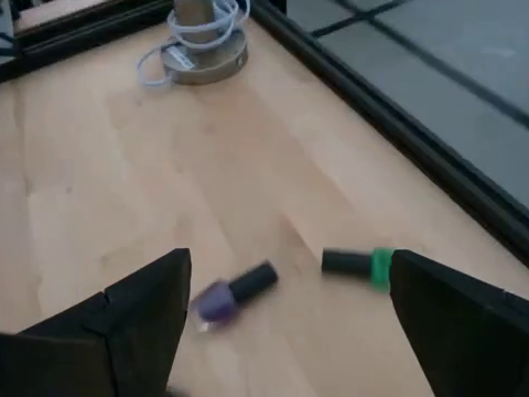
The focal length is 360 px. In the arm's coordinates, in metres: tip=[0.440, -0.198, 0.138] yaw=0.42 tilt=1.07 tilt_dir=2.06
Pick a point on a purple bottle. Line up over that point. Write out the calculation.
Purple bottle: at (228, 297)
Where the gripper would land: (299, 372)
Offset right in the picture ≈ -0.040 m
Offset up in the picture ≈ 0.040 m
Picture right, in the arm's axes = (cos(yaw), sin(yaw)) = (cos(0.42), sin(0.42)) = (0.913, 0.408)
Picture up, in the arm's axes = (-sin(yaw), cos(yaw)) = (-0.408, 0.913)
Move = offset right * picture right + offset up * picture up = -0.040 * (0.913, 0.408) + 0.040 * (-0.408, 0.913) = (-0.053, 0.020) m
New position = tip + move = (0.440, -0.198) + (-0.053, 0.020) = (0.387, -0.178) m
Distance to move = sqrt((-0.053)^2 + 0.020^2) = 0.057 m
Lined up before moving (within 0.02 m)? 0.057 >= 0.02, so no
